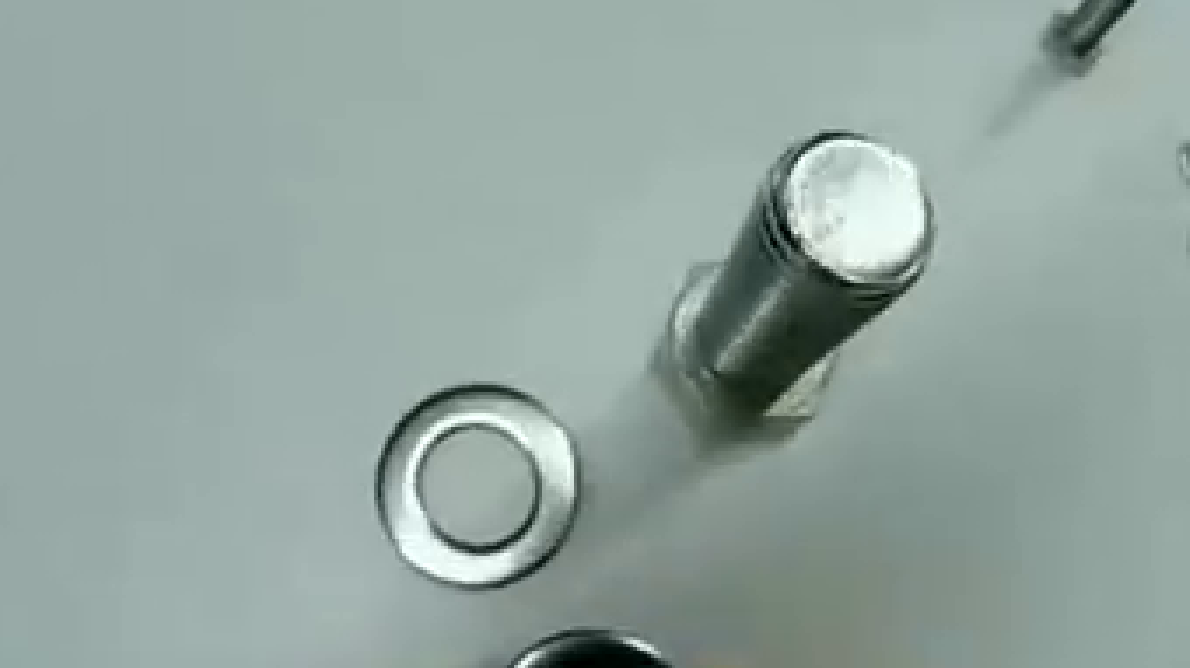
<question>Someone faces the lens and wants the thin silver bolt @ x=1072, y=36. Starting from the black washer @ x=607, y=652, which way should they reach, their right or left? Return JSON.</question>
<answer>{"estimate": "left"}</answer>
<question>If a cursor that belongs on the thin silver bolt @ x=1072, y=36 sat on the silver metal washer @ x=505, y=414 instead, which way would it be off, left or right? Return JSON.</question>
<answer>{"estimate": "left"}</answer>
<question>Scanning the photo from top to bottom, which of the silver metal washer @ x=505, y=414 or the thin silver bolt @ x=1072, y=36 would you reach first? Return JSON.</question>
<answer>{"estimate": "the thin silver bolt"}</answer>
